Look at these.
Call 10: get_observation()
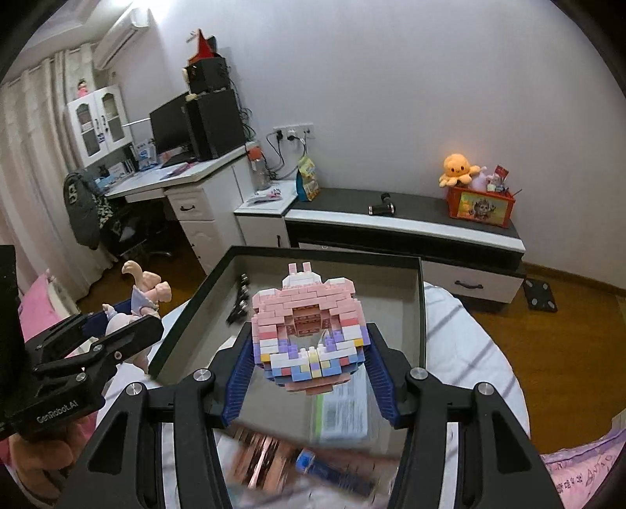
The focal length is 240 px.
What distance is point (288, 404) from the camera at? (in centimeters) 22.5 centimeters.
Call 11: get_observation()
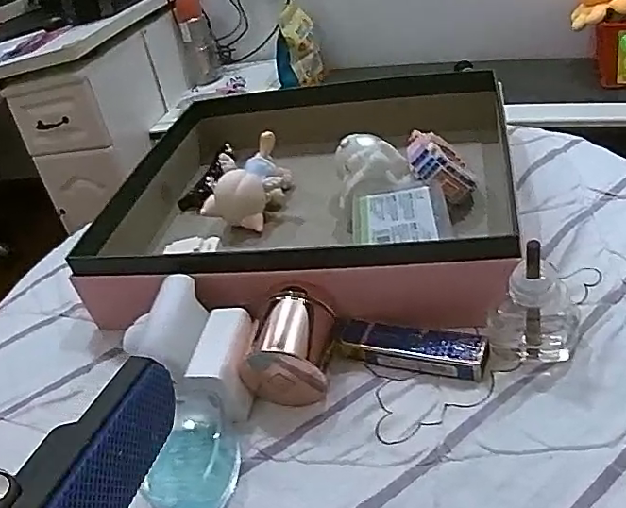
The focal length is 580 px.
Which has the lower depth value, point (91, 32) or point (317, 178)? Point (317, 178).
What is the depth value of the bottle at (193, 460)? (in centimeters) 28.3 centimeters.
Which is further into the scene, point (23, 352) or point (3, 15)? Point (3, 15).
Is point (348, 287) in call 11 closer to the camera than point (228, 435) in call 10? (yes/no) No.
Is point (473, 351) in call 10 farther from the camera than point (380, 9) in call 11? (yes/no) No.
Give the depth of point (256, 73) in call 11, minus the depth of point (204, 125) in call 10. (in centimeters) 56.6 centimeters.
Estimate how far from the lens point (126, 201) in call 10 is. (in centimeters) 140.1 centimeters.
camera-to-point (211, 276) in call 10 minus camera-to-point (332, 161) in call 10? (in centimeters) -93.3 centimeters.
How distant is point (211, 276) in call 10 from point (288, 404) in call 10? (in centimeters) 20.2 centimeters.
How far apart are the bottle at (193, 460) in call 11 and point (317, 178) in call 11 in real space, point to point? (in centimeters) 26.1 centimeters.
